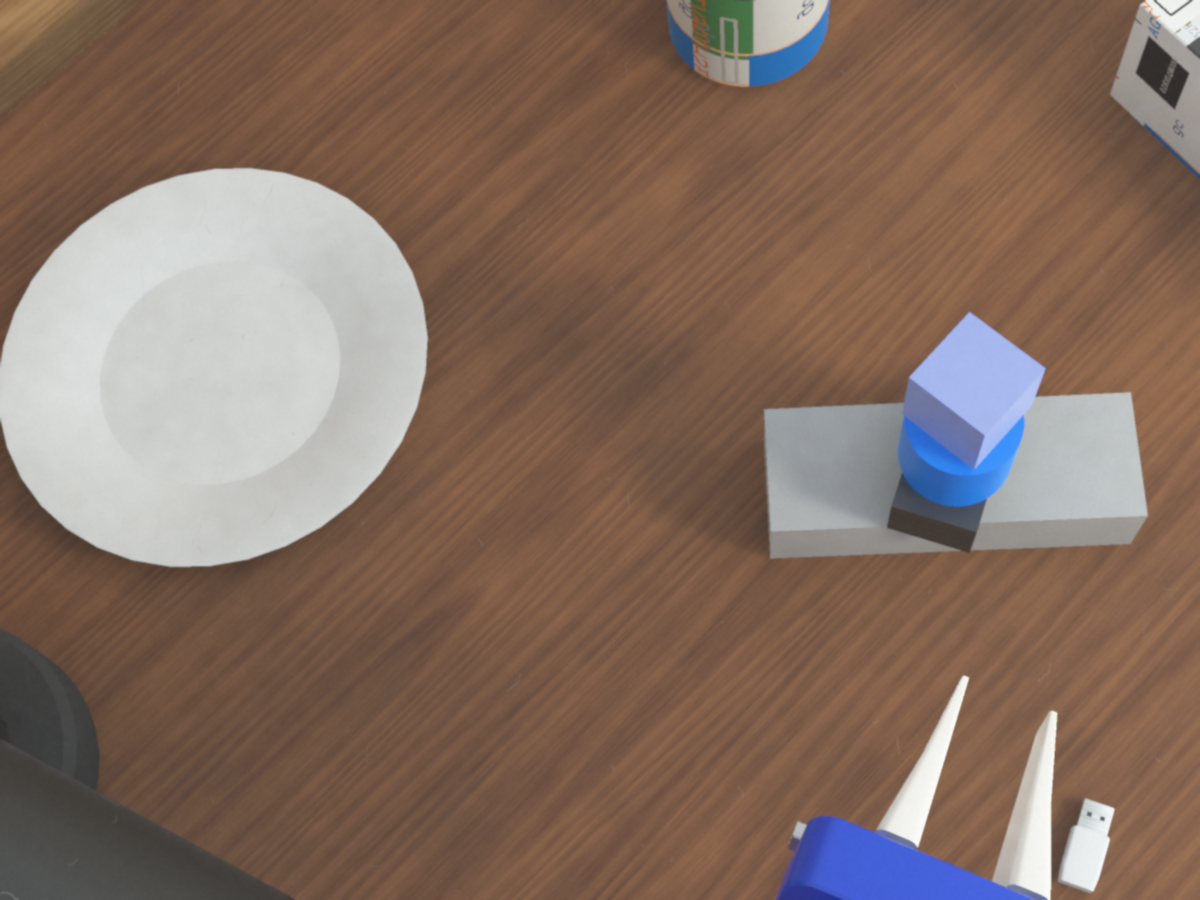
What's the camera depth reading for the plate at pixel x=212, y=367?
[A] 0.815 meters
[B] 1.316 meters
[A]
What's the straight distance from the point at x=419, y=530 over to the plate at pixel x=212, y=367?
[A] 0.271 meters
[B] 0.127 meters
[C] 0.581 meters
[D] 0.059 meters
[B]
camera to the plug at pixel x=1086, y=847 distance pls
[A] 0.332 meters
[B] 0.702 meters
[B]
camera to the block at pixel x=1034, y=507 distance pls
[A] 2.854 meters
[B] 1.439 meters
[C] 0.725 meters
[C]
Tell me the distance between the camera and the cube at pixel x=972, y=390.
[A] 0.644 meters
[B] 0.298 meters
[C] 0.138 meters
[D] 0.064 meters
[A]
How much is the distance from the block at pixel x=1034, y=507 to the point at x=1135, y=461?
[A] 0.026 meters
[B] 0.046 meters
[B]
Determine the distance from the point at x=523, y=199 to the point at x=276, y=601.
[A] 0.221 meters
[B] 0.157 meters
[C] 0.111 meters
[A]
